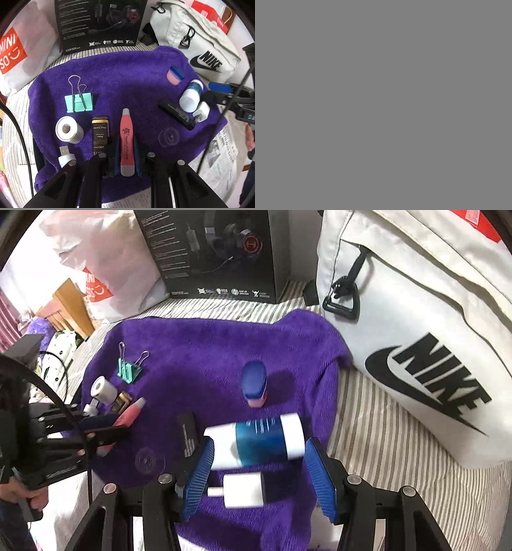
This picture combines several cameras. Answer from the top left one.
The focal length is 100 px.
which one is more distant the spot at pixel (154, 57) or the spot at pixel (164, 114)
the spot at pixel (154, 57)
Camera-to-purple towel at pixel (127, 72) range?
about 18.2 centimetres
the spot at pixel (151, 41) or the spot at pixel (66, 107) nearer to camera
the spot at pixel (66, 107)
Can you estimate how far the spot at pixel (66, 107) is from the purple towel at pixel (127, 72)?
about 13.0 centimetres
